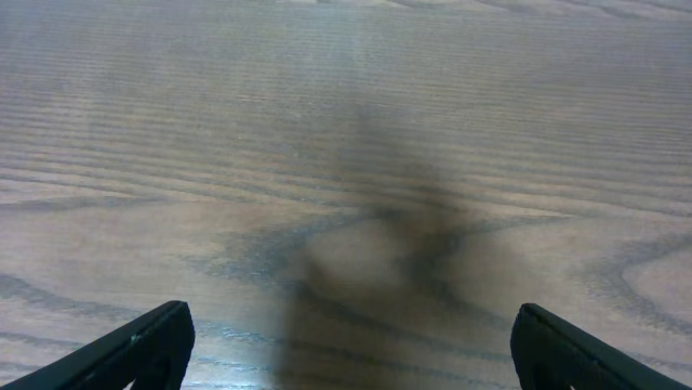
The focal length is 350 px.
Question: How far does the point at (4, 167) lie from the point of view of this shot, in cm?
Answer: 22.0 centimetres.

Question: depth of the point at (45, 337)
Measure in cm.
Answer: 18.1 centimetres.

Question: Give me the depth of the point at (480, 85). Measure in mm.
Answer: 255 millimetres.

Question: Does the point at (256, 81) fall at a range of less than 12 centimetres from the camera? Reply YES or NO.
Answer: NO.

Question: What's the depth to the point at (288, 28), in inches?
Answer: 10.8 inches.

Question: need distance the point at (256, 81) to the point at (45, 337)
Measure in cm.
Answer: 19.4 centimetres.

